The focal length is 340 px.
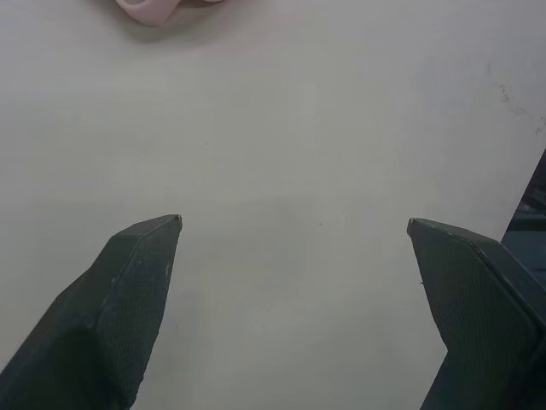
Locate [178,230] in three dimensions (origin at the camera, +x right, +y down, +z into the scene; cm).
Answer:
(-2.8, 0.7, 10.0)

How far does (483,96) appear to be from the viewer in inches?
7.34

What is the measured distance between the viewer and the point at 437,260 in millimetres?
83

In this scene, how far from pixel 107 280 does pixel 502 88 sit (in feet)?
0.724

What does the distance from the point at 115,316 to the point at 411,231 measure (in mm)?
80

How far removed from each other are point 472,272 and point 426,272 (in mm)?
19

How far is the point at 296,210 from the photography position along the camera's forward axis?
14.4cm

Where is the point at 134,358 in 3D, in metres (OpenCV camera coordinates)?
(-0.028, 0.031, 0.068)

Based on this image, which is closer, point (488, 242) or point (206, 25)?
point (488, 242)

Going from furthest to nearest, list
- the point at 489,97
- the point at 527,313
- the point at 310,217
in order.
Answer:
the point at 489,97 > the point at 310,217 > the point at 527,313

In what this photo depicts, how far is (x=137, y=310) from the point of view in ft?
0.228

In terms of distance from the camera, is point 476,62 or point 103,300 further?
point 476,62

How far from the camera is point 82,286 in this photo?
6.1cm

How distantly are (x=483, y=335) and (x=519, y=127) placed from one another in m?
0.164

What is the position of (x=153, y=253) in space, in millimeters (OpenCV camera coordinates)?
(-28, 11, 79)

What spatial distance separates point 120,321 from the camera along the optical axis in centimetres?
6.3

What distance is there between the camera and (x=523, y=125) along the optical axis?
0.182 m

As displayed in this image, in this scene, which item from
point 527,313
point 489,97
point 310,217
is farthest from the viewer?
point 489,97

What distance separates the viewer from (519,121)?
182 mm

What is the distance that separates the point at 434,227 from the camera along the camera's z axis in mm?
85

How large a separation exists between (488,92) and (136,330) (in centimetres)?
21.1

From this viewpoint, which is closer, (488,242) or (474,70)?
(488,242)
